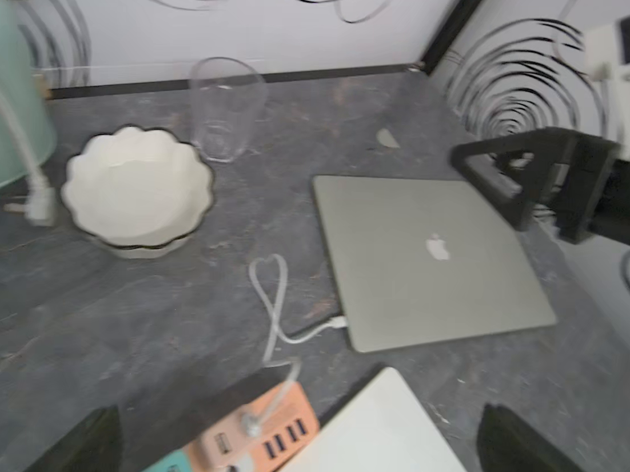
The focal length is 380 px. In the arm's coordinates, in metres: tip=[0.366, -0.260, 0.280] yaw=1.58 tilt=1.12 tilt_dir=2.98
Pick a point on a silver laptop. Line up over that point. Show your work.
Silver laptop: pixel (435, 278)
Where the gripper would land: (194, 470)
Offset right in the picture ≈ 0.273 m
Offset up in the picture ≈ 0.193 m
Picture right, in the arm's axes = (cos(yaw), sin(yaw)) = (cos(1.58), sin(1.58)) = (-0.009, 1.000)
Picture up, in the arm's axes = (-sin(yaw), cos(yaw)) = (-1.000, -0.009)
Move = offset right × picture right + offset up × picture up = 0.273 × (-0.009, 1.000) + 0.193 × (-1.000, -0.009) = (-0.195, 0.271) m
New position = tip + move = (0.366, -0.260) + (-0.195, 0.271) = (0.171, 0.011) m
Distance to move = √((-0.195)² + 0.271²) = 0.334 m
Lined up before moving (within 0.02 m)? 0.334 ≥ 0.02, so no
